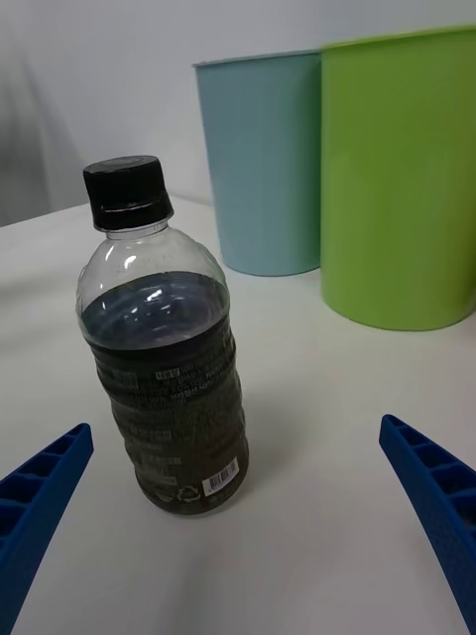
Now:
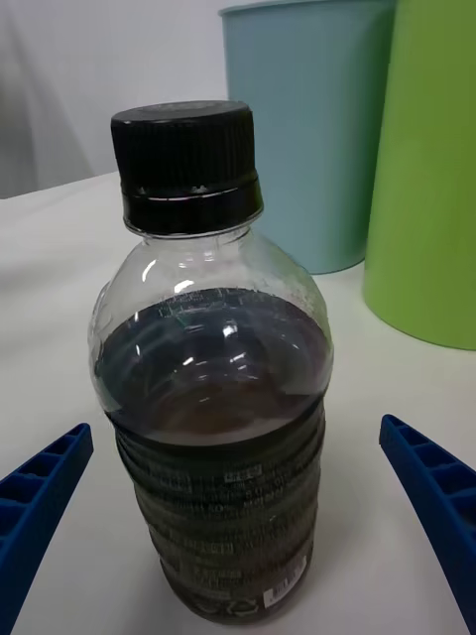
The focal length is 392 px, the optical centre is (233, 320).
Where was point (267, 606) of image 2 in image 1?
[207, 495]
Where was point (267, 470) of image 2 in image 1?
[183, 373]
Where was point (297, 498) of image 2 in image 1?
[212, 402]
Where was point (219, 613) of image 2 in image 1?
[173, 501]
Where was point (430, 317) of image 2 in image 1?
[366, 306]
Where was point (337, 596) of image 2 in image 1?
[263, 498]
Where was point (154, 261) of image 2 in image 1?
[112, 247]
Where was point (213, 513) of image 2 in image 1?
[154, 403]
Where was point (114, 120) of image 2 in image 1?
[85, 171]
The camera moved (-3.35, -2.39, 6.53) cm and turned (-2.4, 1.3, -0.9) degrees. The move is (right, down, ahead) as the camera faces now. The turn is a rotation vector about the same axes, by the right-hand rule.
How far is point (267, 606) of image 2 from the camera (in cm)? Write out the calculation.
In image 1: (207, 495)
Lens distortion: too large to triangulate
Estimated depth ≈ 14.8 cm
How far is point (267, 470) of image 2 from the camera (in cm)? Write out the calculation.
In image 1: (183, 373)
Lens distortion: small
Without the rotation = (183, 373) rotated by (2.4, -1.3, 0.9) degrees = (173, 356)
Disparity in y = 356 - 470 = -114 px
Pixels from centre = 356 - 320 = 36 px
Depth = (focal length · move down - pixels from centre · move ahead) / disparity = (392 · (-2.39) - 36 · 6.53) / (-114) = (-936.88 - 235.08) / (-114) = -1171.96 / (-114) = 10.3 cm
